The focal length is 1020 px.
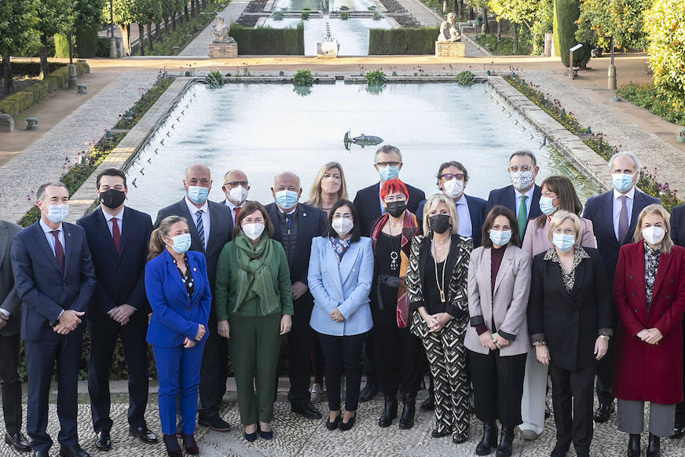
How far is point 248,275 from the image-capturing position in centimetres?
667

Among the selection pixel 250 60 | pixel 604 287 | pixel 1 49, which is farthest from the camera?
pixel 250 60

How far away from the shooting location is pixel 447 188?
7.34m

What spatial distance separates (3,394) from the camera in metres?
6.74

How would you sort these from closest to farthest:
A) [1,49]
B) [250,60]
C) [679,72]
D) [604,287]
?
[604,287] < [679,72] < [1,49] < [250,60]

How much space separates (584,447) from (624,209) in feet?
5.80

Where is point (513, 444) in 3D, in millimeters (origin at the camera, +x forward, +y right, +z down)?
(6704, 1125, 1424)

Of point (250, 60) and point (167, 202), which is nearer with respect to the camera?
point (167, 202)

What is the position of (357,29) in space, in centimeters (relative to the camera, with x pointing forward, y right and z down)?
(4437, 64, -868)

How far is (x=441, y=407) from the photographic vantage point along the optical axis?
685 cm

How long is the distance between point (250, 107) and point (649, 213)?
18.7m

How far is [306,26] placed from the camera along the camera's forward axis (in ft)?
150

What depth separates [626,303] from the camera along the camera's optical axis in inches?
250

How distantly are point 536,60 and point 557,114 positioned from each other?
10577 mm

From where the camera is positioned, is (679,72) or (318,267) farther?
(679,72)

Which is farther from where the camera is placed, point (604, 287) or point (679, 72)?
point (679, 72)

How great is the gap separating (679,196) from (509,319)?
969 centimetres

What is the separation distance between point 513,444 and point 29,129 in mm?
16842

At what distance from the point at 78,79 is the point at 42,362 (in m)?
22.5

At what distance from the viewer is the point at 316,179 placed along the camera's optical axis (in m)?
7.55

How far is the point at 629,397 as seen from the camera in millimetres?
6405

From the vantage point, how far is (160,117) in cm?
2228

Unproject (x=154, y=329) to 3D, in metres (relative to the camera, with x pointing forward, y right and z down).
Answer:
(6.48, -1.18, 0.63)
